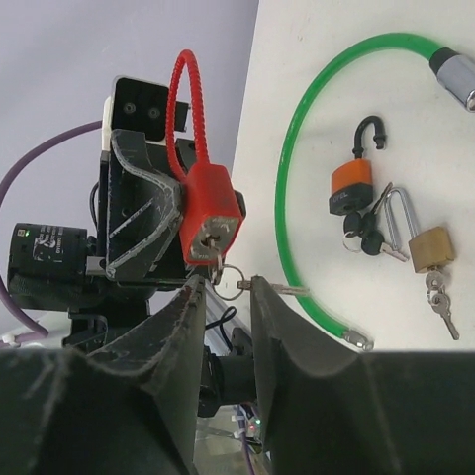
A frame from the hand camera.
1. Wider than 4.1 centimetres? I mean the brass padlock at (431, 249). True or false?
false
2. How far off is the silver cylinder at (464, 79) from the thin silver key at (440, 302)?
15.2 centimetres
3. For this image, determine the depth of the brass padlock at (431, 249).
27.4 centimetres
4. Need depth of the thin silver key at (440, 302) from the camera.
27.5 centimetres
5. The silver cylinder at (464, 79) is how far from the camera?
25.1 centimetres
